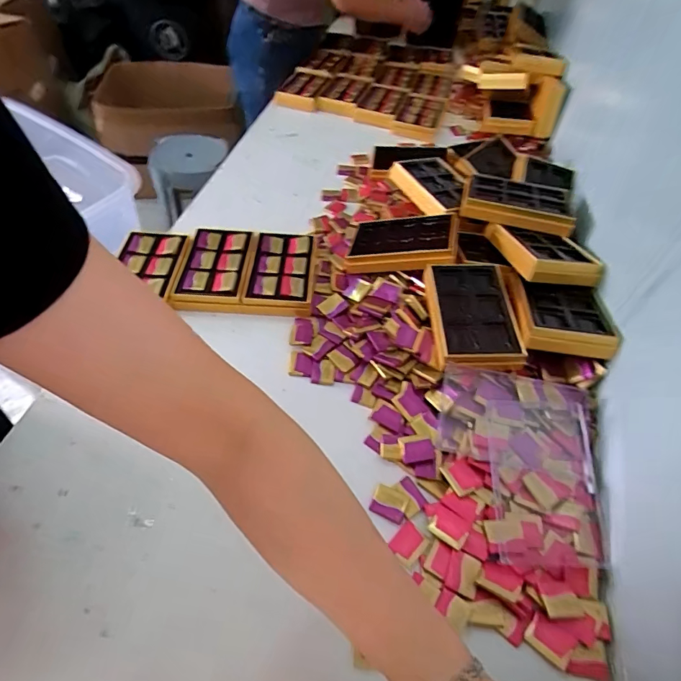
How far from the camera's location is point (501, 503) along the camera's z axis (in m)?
0.488

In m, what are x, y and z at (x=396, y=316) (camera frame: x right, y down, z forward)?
(0.081, -0.035, 0.625)

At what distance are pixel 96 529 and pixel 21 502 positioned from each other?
0.098 meters

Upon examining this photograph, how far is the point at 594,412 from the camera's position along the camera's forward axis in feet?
1.748

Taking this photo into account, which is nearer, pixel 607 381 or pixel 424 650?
pixel 424 650

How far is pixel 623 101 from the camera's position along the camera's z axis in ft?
3.149

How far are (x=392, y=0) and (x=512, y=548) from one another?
1.487 meters

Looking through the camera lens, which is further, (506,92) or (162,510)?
(506,92)

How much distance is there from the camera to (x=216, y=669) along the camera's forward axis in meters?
0.398

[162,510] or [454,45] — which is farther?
[454,45]

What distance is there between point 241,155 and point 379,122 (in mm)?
366

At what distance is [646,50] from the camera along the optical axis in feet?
2.915

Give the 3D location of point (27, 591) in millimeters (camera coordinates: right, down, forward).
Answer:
(-309, 248, 426)

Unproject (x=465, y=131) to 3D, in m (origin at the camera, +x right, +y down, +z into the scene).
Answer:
(0.332, -0.557, 1.148)

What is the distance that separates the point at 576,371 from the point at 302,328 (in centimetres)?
37.9

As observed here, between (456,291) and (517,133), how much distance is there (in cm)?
68.4

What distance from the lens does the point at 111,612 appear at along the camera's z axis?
1.385ft

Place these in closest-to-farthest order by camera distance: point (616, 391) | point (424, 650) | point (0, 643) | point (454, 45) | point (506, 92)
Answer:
point (424, 650), point (0, 643), point (616, 391), point (506, 92), point (454, 45)

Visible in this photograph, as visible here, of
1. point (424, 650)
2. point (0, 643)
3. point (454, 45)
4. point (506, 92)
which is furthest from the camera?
point (454, 45)

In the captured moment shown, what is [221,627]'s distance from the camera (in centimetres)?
42.2

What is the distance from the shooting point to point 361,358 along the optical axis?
1.983ft

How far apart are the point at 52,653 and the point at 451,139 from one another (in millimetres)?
1160

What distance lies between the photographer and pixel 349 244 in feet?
2.503
